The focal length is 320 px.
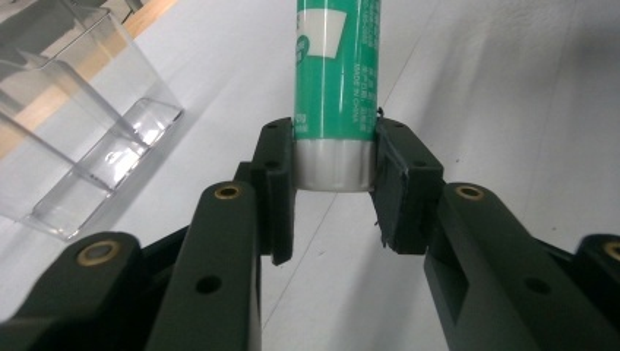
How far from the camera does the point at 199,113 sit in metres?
0.252

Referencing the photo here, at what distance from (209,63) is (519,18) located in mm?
252

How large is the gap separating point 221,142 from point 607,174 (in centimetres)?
22.4

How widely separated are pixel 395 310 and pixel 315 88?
11.2 cm

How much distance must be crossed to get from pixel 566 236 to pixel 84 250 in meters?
0.181

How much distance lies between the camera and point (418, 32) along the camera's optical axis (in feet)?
0.811

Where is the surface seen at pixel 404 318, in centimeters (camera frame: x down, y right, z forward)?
(6.4, 4.2, 14.2)

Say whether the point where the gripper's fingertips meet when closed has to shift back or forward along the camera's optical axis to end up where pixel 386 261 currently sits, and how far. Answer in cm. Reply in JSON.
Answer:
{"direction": "forward", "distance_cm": 4.9}

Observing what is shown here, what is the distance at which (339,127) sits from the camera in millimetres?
78

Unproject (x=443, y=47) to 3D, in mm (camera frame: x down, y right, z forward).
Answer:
(-94, 98, 231)

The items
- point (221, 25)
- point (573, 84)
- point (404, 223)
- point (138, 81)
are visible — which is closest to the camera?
point (404, 223)

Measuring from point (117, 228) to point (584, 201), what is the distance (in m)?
0.264

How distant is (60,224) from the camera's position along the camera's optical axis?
19.9 centimetres

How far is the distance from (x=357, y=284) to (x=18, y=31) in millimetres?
253

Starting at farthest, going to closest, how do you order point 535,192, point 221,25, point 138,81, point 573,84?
point 221,25, point 138,81, point 573,84, point 535,192

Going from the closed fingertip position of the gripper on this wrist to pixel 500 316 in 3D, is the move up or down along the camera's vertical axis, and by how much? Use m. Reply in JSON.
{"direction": "down", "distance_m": 0.026}

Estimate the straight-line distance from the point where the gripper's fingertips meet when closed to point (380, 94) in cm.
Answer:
13.2

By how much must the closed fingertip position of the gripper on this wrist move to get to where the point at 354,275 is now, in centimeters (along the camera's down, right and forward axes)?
(5.4, 1.7, 4.9)

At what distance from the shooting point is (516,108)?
0.189 metres

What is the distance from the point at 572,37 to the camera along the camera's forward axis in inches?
8.26

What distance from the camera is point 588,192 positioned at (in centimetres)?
15.3

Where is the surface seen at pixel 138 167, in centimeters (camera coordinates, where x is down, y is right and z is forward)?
(-0.6, -12.8, 23.4)

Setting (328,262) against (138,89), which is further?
(138,89)

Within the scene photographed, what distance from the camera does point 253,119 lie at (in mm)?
234

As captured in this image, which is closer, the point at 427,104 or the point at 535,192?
the point at 535,192

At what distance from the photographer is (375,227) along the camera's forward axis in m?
0.168
